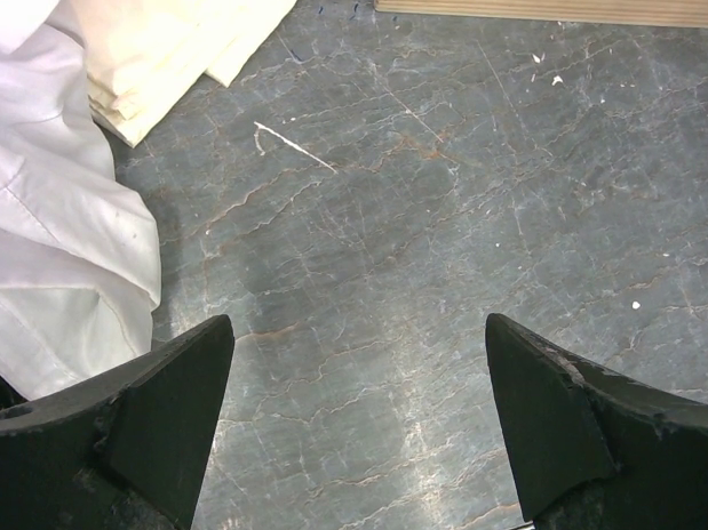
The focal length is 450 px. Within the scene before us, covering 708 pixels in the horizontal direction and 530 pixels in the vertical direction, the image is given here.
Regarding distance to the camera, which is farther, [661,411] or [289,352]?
[289,352]

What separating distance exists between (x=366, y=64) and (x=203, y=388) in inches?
11.65

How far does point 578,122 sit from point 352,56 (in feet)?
0.65

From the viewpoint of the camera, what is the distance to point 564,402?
9.0 centimetres

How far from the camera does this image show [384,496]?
319 mm

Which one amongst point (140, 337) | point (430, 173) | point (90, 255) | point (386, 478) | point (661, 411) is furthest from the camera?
point (430, 173)

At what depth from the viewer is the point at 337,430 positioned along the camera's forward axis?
0.32 meters

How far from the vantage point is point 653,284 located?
1.228 ft

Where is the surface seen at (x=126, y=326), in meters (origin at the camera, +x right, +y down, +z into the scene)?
(-0.124, 0.033, 0.243)

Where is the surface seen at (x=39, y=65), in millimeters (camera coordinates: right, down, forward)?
(-162, -103, 232)

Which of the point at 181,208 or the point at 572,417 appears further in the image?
the point at 181,208

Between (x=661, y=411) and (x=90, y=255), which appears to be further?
(x=90, y=255)

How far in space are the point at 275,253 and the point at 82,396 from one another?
238 millimetres

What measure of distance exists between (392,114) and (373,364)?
191 millimetres

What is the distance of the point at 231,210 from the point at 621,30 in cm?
37.5

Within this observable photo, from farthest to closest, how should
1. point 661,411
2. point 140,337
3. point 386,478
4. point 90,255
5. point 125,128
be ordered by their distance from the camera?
1. point 386,478
2. point 125,128
3. point 140,337
4. point 90,255
5. point 661,411

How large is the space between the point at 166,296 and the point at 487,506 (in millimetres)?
281

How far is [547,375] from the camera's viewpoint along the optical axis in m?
0.10

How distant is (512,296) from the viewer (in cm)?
35.0

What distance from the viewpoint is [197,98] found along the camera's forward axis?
319mm

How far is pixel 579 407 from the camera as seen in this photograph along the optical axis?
0.08m

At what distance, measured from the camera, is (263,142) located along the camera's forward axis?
32.5 centimetres

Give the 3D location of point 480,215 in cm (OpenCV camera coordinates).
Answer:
(10.0, -3.9, 35.0)
